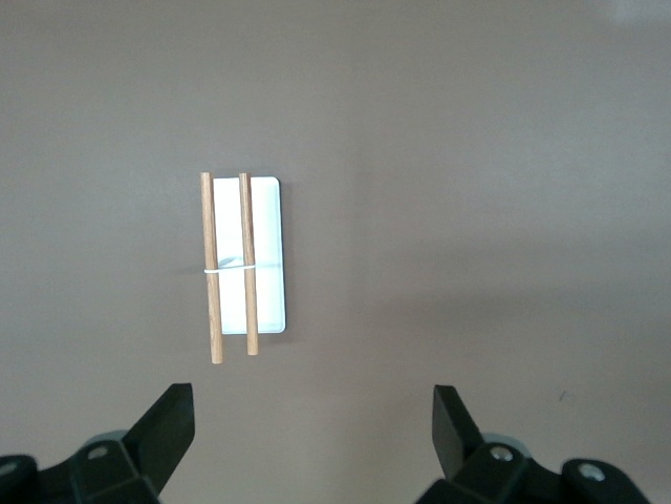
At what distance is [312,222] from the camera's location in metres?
0.630

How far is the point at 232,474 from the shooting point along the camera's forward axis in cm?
67.0

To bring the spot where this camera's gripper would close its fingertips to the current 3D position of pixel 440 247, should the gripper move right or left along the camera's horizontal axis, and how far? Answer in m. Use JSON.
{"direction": "right", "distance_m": 0.170}

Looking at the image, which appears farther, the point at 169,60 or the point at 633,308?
the point at 633,308

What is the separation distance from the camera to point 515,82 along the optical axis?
0.611m

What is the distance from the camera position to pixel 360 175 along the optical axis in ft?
2.045

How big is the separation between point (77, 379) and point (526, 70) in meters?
0.856

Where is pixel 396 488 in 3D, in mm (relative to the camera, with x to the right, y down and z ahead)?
(97, 387, 673)

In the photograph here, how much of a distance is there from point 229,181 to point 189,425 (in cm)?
51.4

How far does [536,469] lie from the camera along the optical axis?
4.16 inches

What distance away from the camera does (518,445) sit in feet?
2.184

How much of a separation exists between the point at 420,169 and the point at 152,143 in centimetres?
41.2

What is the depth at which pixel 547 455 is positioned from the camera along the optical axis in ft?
2.193

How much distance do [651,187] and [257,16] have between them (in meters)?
0.658

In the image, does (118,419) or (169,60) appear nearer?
(169,60)

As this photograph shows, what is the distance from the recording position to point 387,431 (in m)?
0.663

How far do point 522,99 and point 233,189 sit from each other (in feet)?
1.512

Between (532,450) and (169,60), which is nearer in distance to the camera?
(169,60)

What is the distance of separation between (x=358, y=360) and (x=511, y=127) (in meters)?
0.433

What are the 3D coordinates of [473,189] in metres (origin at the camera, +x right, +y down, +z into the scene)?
(0.208, -0.103, 0.626)

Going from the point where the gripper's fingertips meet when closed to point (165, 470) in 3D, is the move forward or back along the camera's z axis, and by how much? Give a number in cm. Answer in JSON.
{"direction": "back", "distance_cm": 3.8}

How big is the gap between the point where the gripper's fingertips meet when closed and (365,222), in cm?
48.3

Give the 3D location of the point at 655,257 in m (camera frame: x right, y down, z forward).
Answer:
(0.502, 0.002, 0.637)

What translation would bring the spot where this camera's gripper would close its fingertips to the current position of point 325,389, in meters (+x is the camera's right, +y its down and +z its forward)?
(-0.011, 0.152, 0.492)

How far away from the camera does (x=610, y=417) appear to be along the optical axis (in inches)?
26.08
